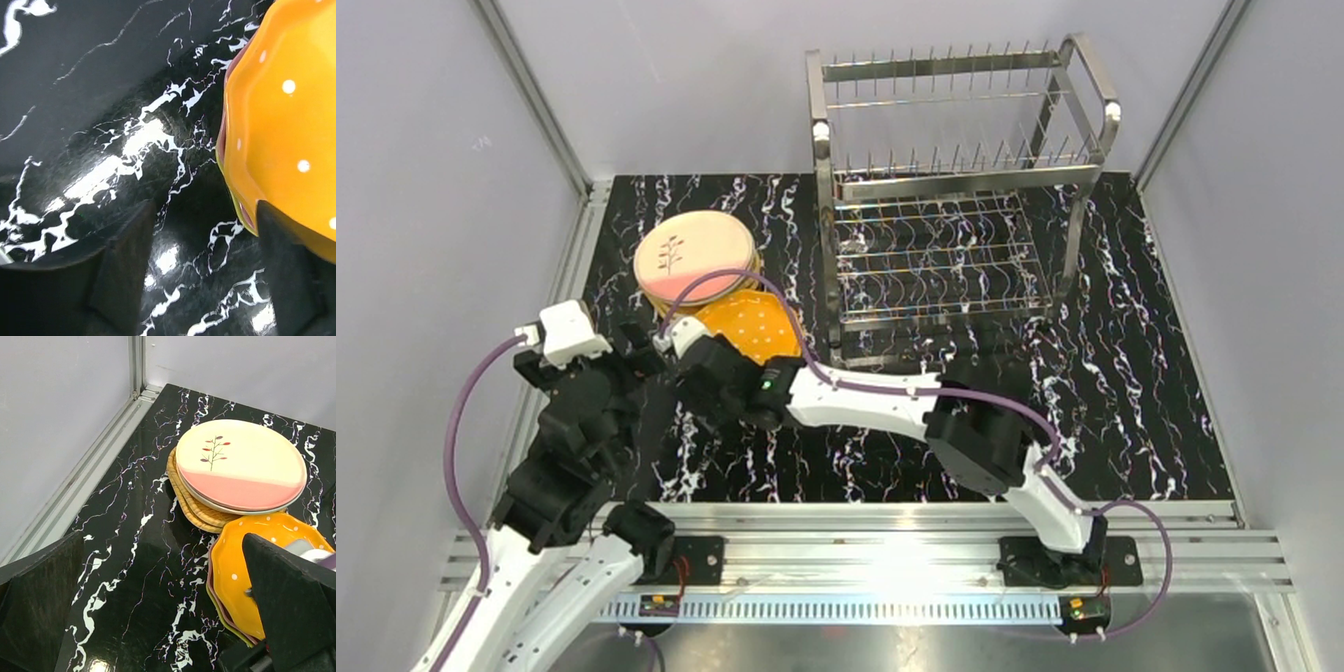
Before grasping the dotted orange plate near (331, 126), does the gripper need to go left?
No
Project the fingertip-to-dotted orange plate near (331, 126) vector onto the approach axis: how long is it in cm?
5
